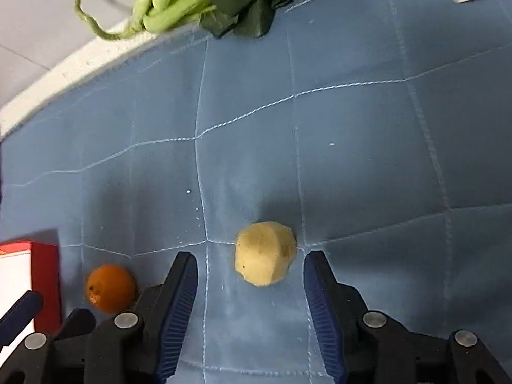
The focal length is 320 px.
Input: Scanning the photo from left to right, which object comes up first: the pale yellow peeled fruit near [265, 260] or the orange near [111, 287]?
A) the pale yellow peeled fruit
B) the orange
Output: B
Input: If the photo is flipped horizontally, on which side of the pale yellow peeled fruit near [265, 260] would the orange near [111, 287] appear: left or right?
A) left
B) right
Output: B
